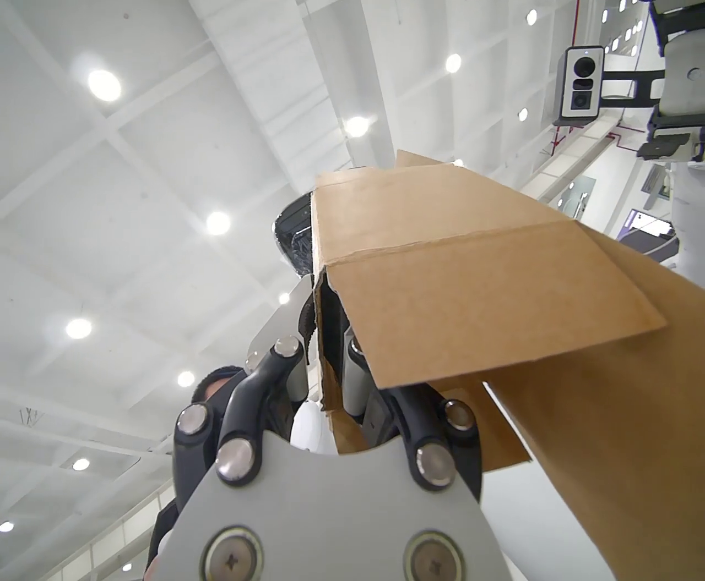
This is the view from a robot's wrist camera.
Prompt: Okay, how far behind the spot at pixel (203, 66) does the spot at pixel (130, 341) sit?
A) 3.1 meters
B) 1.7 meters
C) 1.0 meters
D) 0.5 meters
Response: B

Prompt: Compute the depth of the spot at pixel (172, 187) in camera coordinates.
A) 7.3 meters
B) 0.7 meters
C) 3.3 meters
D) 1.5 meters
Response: C

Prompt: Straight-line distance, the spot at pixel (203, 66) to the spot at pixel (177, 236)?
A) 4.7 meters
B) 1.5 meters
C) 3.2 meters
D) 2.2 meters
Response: D

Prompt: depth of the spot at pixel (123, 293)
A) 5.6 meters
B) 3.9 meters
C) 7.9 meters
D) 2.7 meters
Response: B

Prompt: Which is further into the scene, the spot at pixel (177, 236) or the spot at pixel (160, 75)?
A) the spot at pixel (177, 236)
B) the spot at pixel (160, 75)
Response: A

